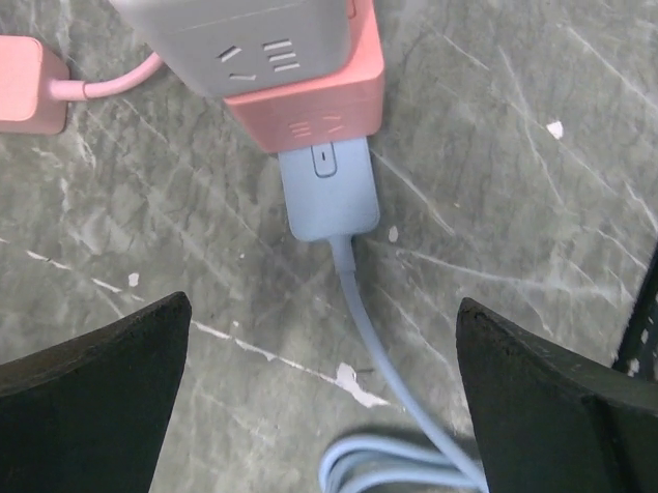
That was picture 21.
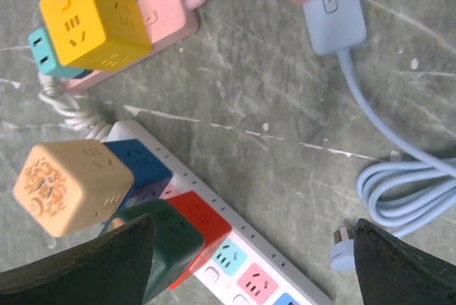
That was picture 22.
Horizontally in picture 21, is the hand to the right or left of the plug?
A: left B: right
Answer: B: right
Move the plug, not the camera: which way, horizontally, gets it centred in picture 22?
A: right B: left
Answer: B: left
